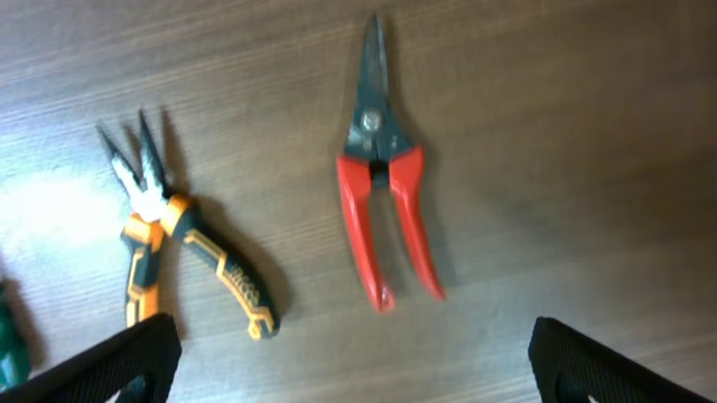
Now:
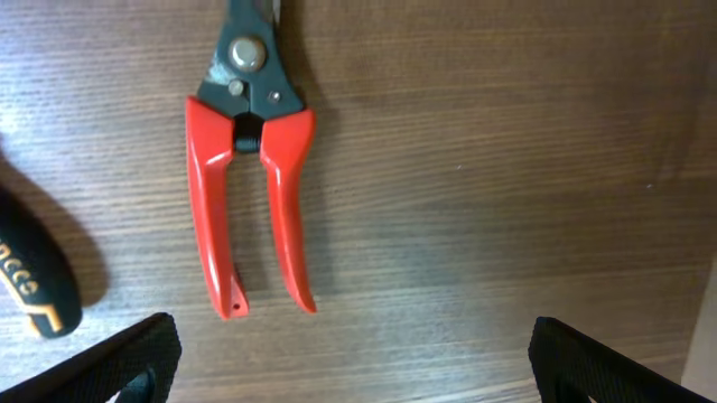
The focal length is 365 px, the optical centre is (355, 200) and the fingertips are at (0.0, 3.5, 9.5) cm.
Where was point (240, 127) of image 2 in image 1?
[374, 170]
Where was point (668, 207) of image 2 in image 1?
out of view
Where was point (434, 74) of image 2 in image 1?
[502, 103]
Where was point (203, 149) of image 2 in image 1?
[352, 190]
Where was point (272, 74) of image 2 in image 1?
[389, 130]
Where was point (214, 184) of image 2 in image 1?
[362, 213]
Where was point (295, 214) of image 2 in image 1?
[420, 226]
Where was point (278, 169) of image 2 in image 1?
[403, 194]
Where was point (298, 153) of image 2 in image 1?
[415, 181]
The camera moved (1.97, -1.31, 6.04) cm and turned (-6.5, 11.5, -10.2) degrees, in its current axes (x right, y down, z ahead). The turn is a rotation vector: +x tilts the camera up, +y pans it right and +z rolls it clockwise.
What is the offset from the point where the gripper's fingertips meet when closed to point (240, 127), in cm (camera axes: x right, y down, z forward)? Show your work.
Same point in image 1: (374, 170)
Lens distortion: small
Without the rotation = (374, 170) rotated by (6.5, -11.5, 10.2) degrees = (309, 125)
Shift in x = 309 − 240 = 69 px
Pixels from centre = 309 − 355 = -46 px
Depth = (focal length × move right − pixels from centre × move ahead) ÷ shift = (365 × 1.97 − (-46) × 6.04) ÷ 69 = (719.05 − (-277.84)) ÷ 69 = 996.89 ÷ 69 = 14.4 cm
Right of the camera = (x − centre x) × depth ÷ focal length = (240 − 355) × 14.4 ÷ 365 = -4.5 cm
Down from the camera = (y − centre y) × depth ÷ focal length = (127 − 200) × 14.4 ÷ 365 = -2.9 cm
From the fingertips = (right, down, depth) − fingertips = (-4.5, -2.9, 14.4) − (0.0, 3.5, 9.5) = (-4.5, -6.4, 4.9) cm
If I closed now, would that point be between the fingertips? no
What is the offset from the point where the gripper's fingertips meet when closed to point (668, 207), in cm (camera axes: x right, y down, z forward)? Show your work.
Same point in image 1: out of view, so can't triangulate
Estimated depth ≈ 19.9 cm
Right of the camera ≈ 17.3 cm
Down from the camera ≈ 0.4 cm
From the fingertips = (right, down, depth) − fingertips = (17.3, 0.4, 19.9) − (0.0, 3.5, 9.5) = (17.3, -3.1, 10.4) cm
If I closed now, would that point be between the fingertips? no
